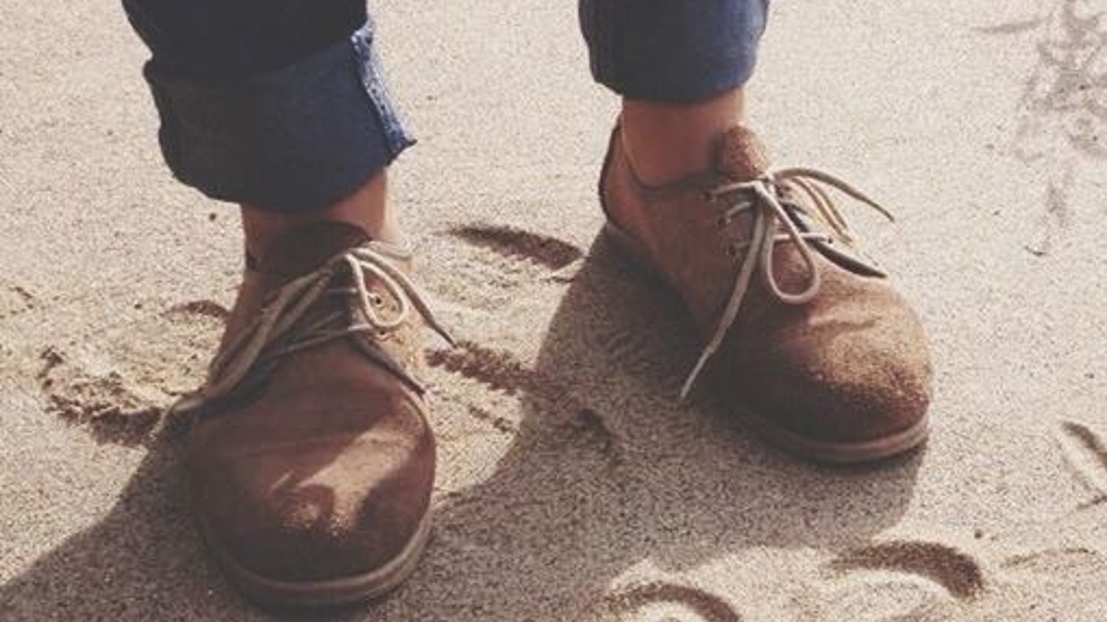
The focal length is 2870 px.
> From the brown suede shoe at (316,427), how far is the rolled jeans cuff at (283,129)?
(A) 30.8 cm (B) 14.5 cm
B
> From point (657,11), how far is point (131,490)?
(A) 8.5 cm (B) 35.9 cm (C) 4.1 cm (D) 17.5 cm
B
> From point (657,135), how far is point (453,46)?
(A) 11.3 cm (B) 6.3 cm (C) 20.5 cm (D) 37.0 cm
D
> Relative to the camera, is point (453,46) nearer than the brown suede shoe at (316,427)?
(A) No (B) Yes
A
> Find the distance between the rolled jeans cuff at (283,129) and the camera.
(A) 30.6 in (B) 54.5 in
B
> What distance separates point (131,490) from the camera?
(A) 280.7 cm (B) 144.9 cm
B
